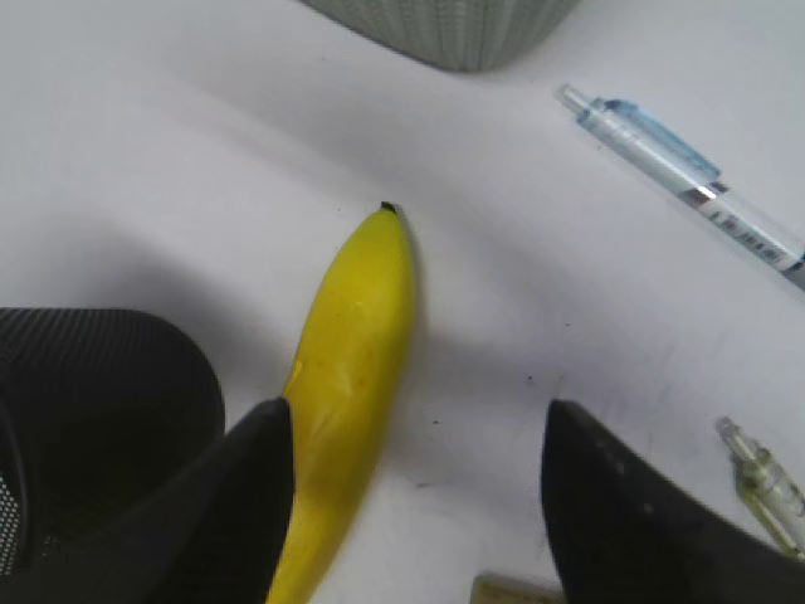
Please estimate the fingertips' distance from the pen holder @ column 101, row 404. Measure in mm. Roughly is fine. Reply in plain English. From the fingertips, the distance to the pen holder comes to 75 millimetres.
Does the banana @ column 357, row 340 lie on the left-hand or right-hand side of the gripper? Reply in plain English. With the gripper as reference, the banana sits to the left.
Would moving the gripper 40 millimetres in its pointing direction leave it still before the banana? Yes.
